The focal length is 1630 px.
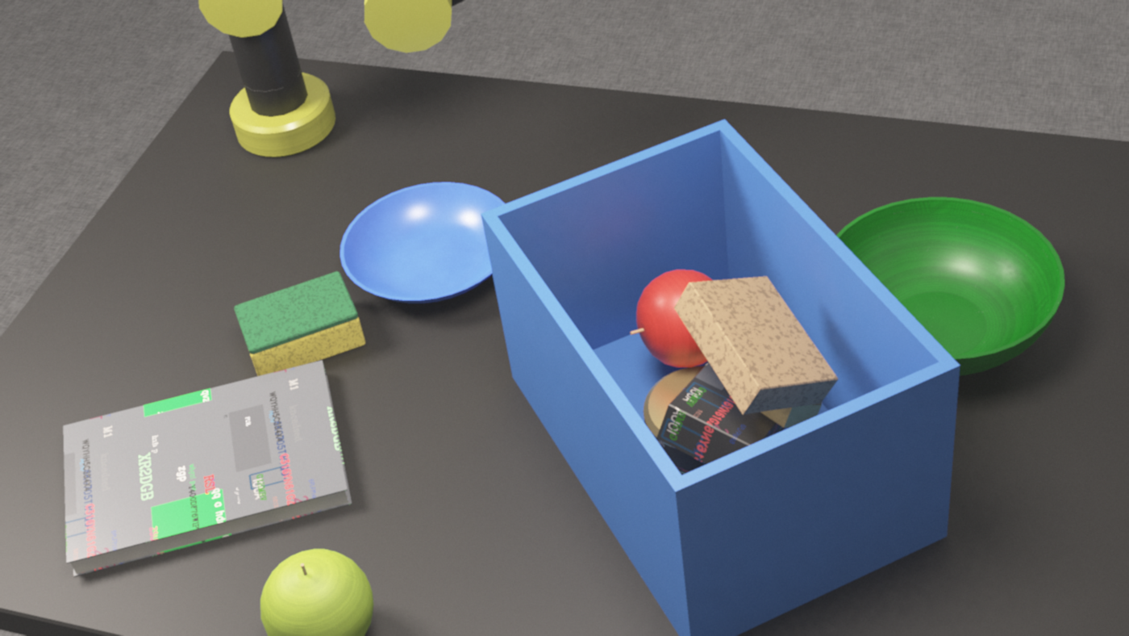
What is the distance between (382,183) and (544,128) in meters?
0.16

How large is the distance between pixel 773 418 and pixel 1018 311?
0.26 metres

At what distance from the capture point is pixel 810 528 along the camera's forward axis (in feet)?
3.45

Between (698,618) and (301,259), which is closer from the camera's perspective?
(698,618)

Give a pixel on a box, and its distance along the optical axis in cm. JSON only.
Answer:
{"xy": [755, 344], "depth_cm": 109.0}

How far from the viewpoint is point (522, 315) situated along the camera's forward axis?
1.17 meters

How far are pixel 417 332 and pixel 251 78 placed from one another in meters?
0.32

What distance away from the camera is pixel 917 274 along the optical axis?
131.0 cm

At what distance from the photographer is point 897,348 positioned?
1068 mm

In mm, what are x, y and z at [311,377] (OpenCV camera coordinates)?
(-200, 47, 1292)

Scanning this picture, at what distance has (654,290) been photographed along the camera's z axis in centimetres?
120.6

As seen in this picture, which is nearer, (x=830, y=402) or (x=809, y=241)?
(x=809, y=241)

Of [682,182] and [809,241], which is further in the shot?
[682,182]

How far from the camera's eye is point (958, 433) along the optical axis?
3.925 ft

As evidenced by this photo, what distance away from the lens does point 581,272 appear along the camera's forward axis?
1240 millimetres

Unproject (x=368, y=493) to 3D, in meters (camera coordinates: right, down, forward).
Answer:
(-0.146, 0.131, 1.220)

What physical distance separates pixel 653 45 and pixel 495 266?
2.02 m

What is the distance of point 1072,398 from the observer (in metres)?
1.21
